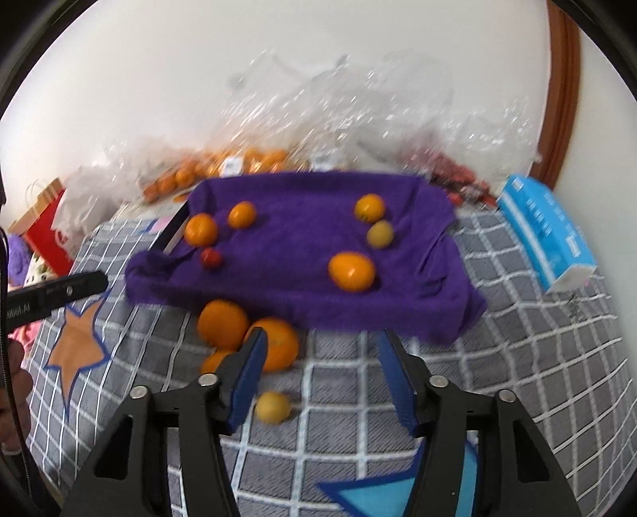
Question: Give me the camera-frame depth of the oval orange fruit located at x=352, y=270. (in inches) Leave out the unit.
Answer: 8.1

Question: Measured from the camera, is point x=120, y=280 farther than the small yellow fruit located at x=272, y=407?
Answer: yep

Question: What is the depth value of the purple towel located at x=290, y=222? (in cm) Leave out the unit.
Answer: 29.4

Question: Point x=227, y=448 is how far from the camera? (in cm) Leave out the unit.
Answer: 13.6

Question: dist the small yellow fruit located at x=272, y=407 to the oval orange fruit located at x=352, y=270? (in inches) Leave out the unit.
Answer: 4.9

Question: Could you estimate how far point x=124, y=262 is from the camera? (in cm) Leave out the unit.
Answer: 27.9

